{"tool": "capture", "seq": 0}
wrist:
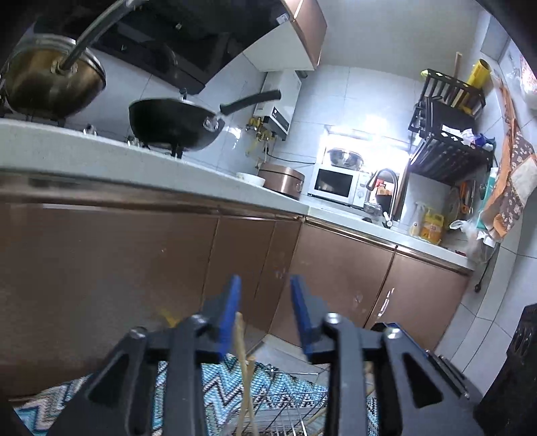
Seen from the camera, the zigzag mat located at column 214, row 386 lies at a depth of 10.4 in.
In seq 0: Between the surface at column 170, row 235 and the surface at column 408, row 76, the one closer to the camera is the surface at column 170, row 235.
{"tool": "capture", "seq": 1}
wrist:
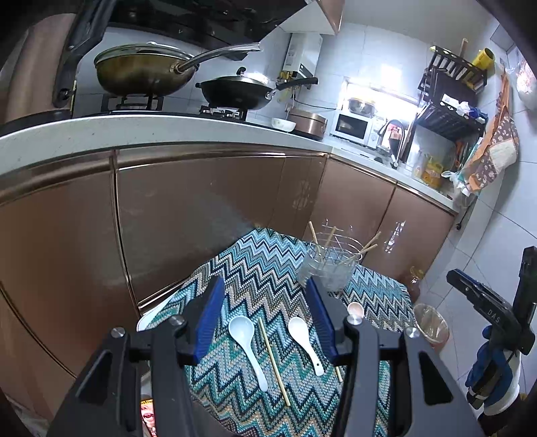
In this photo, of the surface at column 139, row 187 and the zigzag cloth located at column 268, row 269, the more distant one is the zigzag cloth located at column 268, row 269.
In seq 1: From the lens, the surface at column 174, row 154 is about 12.4 in away.
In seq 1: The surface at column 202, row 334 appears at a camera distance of 3.0 in.
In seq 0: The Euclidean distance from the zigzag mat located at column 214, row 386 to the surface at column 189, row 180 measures 13.6 in.
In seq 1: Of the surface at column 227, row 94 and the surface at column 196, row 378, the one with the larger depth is the surface at column 227, row 94.
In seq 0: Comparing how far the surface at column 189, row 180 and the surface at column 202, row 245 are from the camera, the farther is the surface at column 202, row 245.
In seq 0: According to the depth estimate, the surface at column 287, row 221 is 30.1 in from the camera.
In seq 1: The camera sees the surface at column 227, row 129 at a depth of 15.4 in.
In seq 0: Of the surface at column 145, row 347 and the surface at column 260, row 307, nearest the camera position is the surface at column 145, row 347.
